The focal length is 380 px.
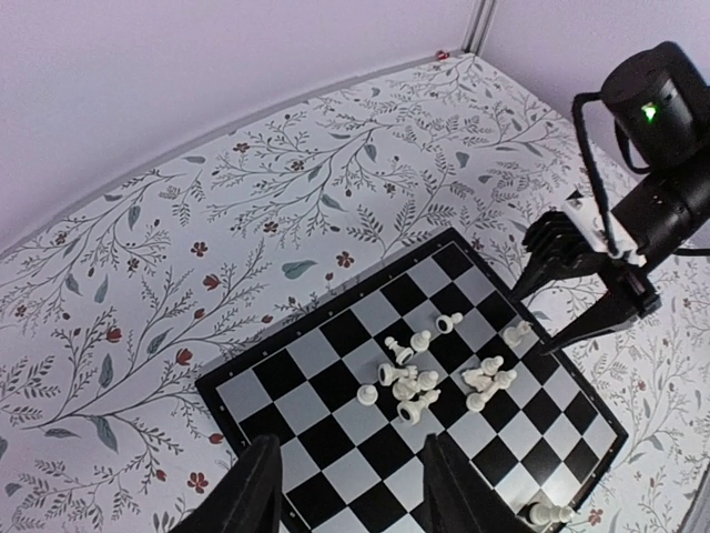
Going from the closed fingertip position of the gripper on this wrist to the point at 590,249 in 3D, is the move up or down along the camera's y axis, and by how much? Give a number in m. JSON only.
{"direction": "up", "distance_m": 0.058}

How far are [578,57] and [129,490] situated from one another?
833mm

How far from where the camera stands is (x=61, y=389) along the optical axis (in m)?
0.257

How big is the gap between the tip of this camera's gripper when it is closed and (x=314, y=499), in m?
0.185

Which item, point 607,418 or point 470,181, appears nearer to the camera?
point 607,418

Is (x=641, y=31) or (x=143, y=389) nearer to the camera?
(x=143, y=389)

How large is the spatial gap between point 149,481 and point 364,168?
0.381 meters

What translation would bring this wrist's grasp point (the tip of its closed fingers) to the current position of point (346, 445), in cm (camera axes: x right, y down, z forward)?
(-0.4, 8.4, 16.3)

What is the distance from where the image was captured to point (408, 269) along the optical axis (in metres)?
0.341

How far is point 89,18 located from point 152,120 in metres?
0.153

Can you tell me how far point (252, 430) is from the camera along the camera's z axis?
255 mm

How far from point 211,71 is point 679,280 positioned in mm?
683

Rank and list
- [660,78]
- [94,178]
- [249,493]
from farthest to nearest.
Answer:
[94,178] > [660,78] > [249,493]

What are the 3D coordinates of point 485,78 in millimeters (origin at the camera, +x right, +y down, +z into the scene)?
(233, -319, 582)

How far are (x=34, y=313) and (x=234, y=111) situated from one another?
13.58 inches

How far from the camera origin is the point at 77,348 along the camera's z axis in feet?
0.915

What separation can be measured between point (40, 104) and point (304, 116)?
0.321 m

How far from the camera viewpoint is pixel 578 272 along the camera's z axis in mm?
183

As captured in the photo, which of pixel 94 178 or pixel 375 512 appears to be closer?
pixel 375 512

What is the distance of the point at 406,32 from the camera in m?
0.546

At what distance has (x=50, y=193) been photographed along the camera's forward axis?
0.341 meters

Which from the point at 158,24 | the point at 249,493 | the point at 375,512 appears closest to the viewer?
the point at 249,493

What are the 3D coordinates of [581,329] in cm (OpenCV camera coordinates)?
(16.4, 4.9, 23.4)

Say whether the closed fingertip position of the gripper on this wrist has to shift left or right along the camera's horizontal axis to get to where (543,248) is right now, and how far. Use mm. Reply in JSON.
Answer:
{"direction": "right", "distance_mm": 102}

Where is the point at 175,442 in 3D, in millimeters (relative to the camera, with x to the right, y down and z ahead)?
(-139, 143, 255)

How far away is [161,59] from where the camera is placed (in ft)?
1.094

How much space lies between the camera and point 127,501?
0.222 m
